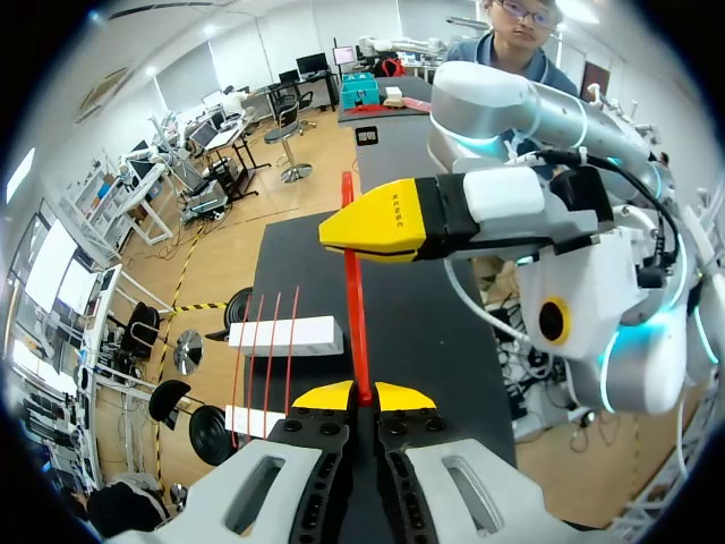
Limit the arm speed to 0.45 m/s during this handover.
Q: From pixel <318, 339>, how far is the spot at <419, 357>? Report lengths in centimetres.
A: roughly 25.2 cm
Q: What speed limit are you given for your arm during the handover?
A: Your arm speed is limited to 0.45 m/s.
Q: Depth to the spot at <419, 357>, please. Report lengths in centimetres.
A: roughly 56.7 cm
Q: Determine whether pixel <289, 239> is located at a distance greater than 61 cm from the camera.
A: yes
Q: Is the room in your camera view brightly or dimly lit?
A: The room is brightly lit.
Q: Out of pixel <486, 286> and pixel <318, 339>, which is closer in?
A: pixel <318, 339>
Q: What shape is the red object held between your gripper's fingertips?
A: Long, thin and straight
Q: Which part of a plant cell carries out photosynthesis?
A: The chloroplast
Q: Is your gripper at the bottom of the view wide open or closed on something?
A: Closed on something
